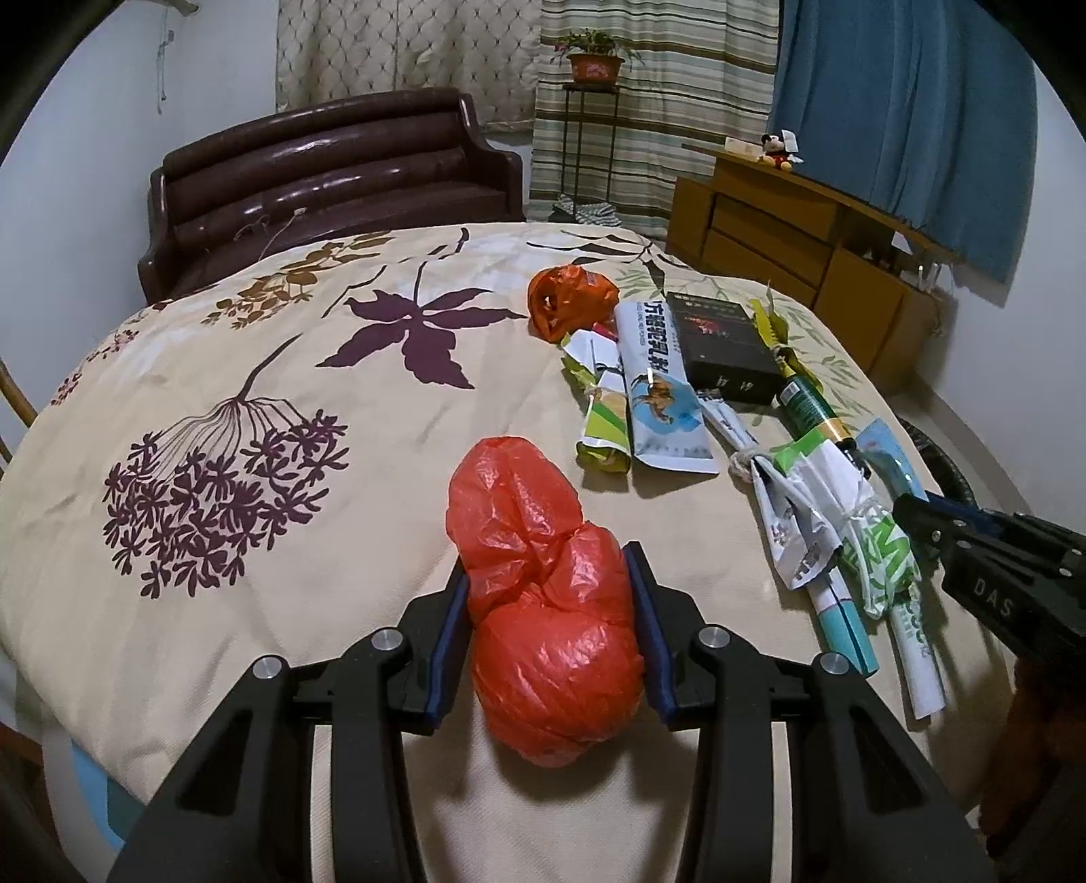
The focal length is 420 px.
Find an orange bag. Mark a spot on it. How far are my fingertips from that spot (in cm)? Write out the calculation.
Where the fingertips would meet: pixel (548, 565), depth ~ 13.1 cm
Orange bag: pixel (571, 299), depth ~ 22.2 cm
Forward = object depth - fingertip depth = 22.2 - 13.1 = 9.1 cm
Right of the fingertips ~ 1.3 cm
Down from the fingertips ~ -12.3 cm
Distance = sqrt(forward**2 + right**2 + down**2) = sqrt(9.1**2 + 1.3**2 + (-12.3)**2) = 15.4 cm
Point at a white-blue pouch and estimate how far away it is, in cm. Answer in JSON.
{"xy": [659, 381], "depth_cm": 17.3}
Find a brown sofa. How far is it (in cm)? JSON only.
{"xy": [326, 184], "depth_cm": 155.0}
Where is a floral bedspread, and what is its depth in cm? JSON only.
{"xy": [272, 381], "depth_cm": 20.0}
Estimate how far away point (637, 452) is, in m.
0.162
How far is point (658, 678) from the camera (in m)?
0.071
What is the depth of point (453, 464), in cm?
16.6
